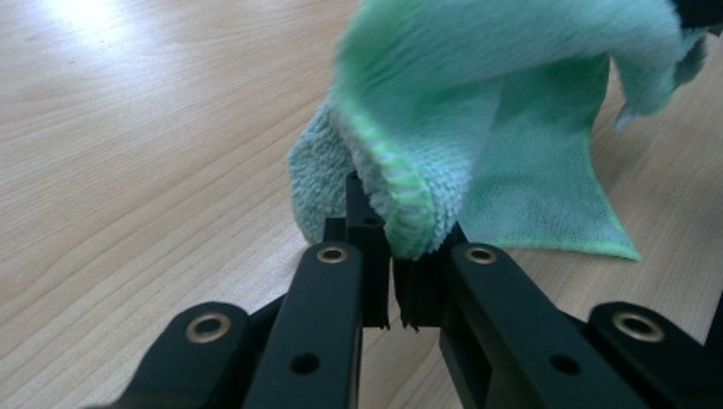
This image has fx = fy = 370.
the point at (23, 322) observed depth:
14 cm
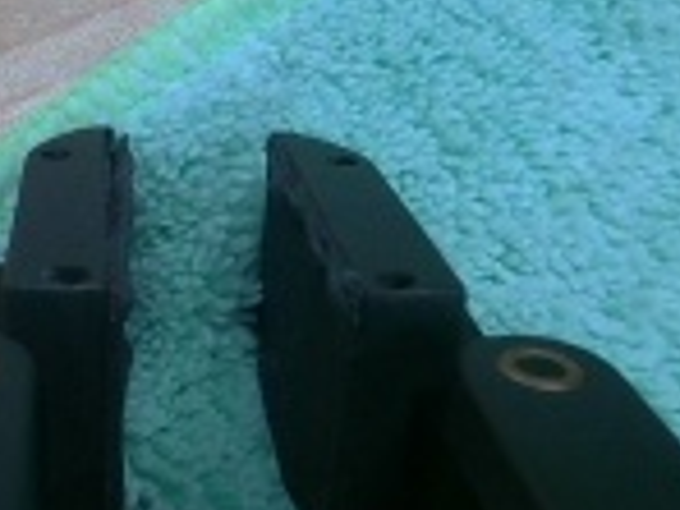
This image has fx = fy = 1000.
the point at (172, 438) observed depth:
9 cm
